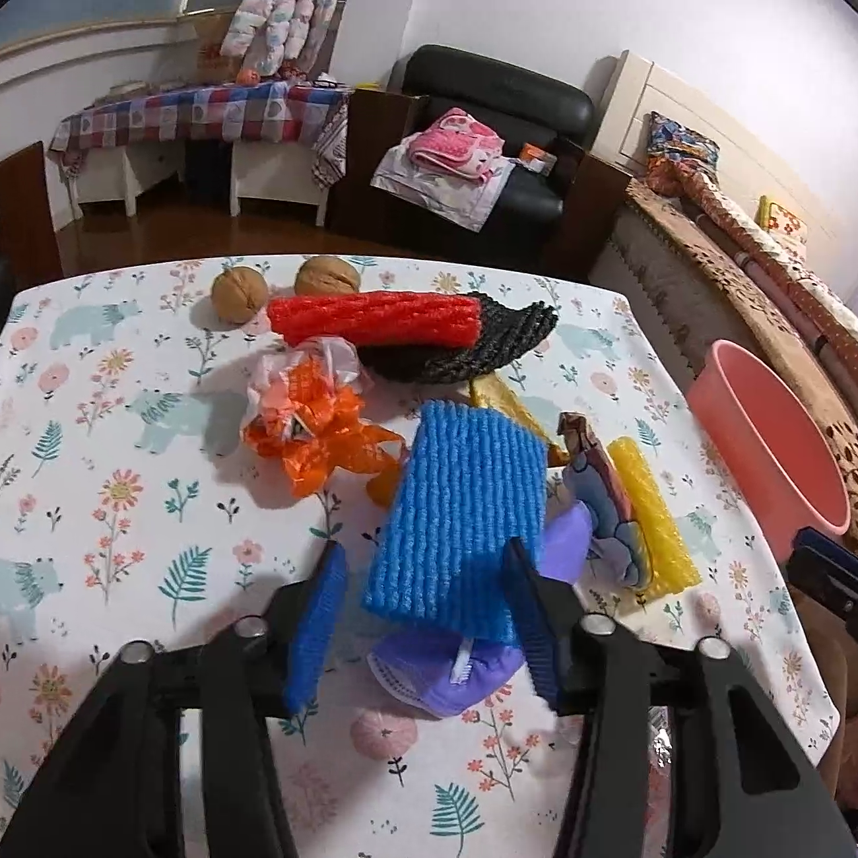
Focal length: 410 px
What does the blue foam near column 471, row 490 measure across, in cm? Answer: 5.1 centimetres.
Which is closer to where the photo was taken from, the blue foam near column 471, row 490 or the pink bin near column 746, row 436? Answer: The blue foam.
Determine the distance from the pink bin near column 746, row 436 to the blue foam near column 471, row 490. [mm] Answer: 235 millimetres.
